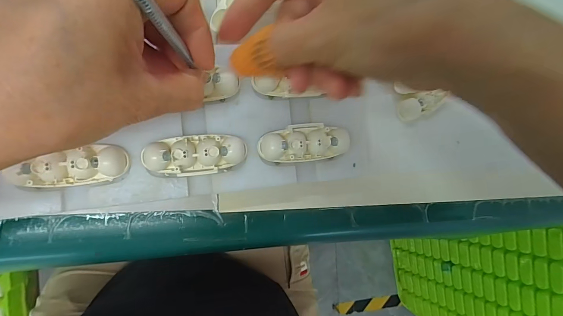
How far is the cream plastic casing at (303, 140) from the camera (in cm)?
21.5
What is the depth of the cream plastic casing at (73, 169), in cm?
18.4
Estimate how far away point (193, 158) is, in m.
0.192
